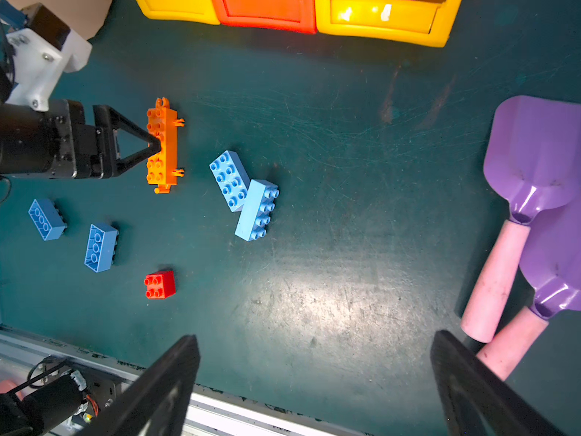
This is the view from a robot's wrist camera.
- How far should I advance the hand so its fingertips are level with the shovels at pixel x=537, y=147 in cm? Round it. Reply in plain English.
- Ignoring sideways offset, the shovels at pixel x=537, y=147 are ahead of the fingertips along the approach axis by 14 centimetres.
- Is the shovels at pixel x=537, y=147 found on the right side of the jaws from the camera's view? (yes/no)
- Yes
